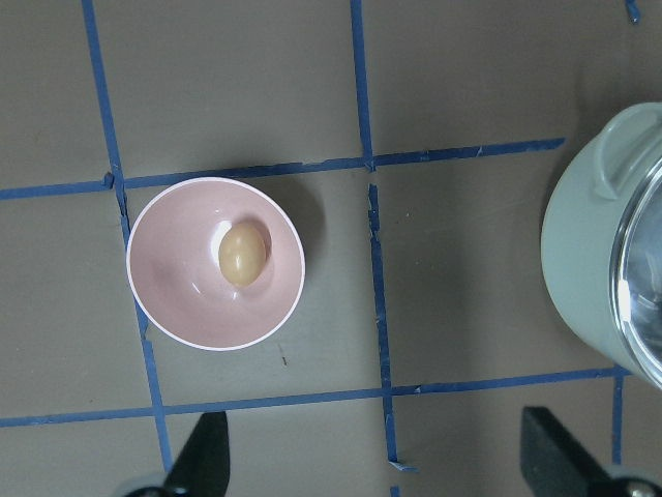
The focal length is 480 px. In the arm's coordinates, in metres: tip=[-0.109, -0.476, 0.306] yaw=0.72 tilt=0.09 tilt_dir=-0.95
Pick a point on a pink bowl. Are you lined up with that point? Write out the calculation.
Pink bowl: pixel (182, 292)
Where the gripper would land: (349, 247)
Error right in the image: about -0.157 m
Error up in the image: about -0.037 m
Image right, in the arm's axes = (cos(yaw), sin(yaw)) = (cos(0.72), sin(0.72)) = (0.752, 0.659)
Image up, in the arm's axes = (-sin(yaw), cos(yaw)) = (-0.659, 0.752)
Move = error right * image right + error up * image up = -0.157 * (0.752, 0.659) + (-0.037) * (-0.659, 0.752) = (-0.094, -0.131) m
New position = tip + move = (-0.109, -0.476) + (-0.094, -0.131) = (-0.203, -0.607) m
Distance to move = sqrt((-0.094)^2 + (-0.131)^2) = 0.161 m
Lined up (within 0.02 m)? 0.161 >= 0.02, so no
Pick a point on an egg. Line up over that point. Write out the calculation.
Egg: pixel (242, 251)
Where the gripper would land: (349, 247)
Error right in the image: about -0.097 m
Error up in the image: about 0.005 m
Image right, in the arm's axes = (cos(yaw), sin(yaw)) = (cos(0.72), sin(0.72)) = (0.752, 0.659)
Image up, in the arm's axes = (-sin(yaw), cos(yaw)) = (-0.659, 0.752)
Move = error right * image right + error up * image up = -0.097 * (0.752, 0.659) + 0.005 * (-0.659, 0.752) = (-0.076, -0.060) m
New position = tip + move = (-0.109, -0.476) + (-0.076, -0.060) = (-0.185, -0.536) m
Distance to move = sqrt((-0.076)^2 + (-0.060)^2) = 0.097 m
Lined up before moving (within 0.02 m)? 0.097 >= 0.02, so no
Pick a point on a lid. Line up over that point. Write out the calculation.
Lid: pixel (642, 212)
Where the gripper would land: (349, 247)
Error right in the image: about 0.200 m
Error up in the image: about 0.047 m
Image right, in the arm's axes = (cos(yaw), sin(yaw)) = (cos(0.72), sin(0.72)) = (0.752, 0.659)
Image up, in the arm's axes = (-sin(yaw), cos(yaw)) = (-0.659, 0.752)
Move = error right * image right + error up * image up = 0.200 * (0.752, 0.659) + 0.047 * (-0.659, 0.752) = (0.119, 0.167) m
New position = tip + move = (-0.109, -0.476) + (0.119, 0.167) = (0.010, -0.309) m
Distance to move = sqrt(0.119^2 + 0.167^2) = 0.205 m
Lined up before moving (within 0.02 m)? 0.205 >= 0.02, so no
